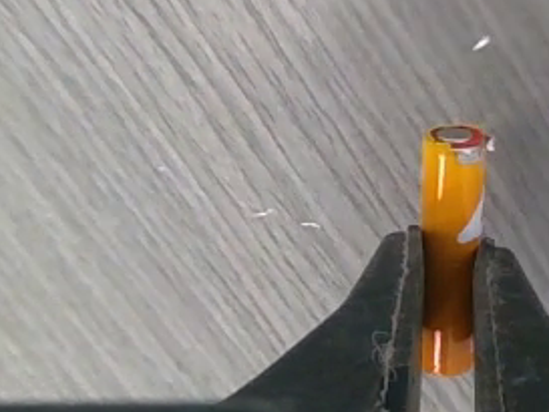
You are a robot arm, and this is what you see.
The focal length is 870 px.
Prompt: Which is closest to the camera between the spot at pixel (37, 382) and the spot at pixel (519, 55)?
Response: spot at pixel (519, 55)

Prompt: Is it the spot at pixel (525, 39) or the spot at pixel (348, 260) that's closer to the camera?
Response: spot at pixel (525, 39)

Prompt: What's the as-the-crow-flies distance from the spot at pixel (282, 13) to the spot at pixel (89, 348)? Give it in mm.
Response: 85

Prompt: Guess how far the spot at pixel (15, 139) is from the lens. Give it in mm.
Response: 185

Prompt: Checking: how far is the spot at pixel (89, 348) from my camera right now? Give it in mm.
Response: 199

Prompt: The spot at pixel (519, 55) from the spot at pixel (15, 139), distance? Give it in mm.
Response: 100

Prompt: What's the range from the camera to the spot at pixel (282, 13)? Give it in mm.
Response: 163

